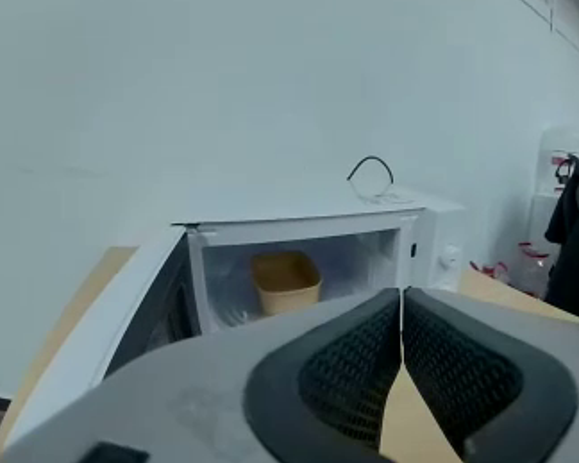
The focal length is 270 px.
Do you have the tan container in sight? Answer: Yes.
The spot at x=292, y=34 to the spot at x=236, y=172, how far? In centimeters, please. Answer: 45.8
I need to know if the spot at x=440, y=247 is closer than 20 cm to the camera. Answer: No.
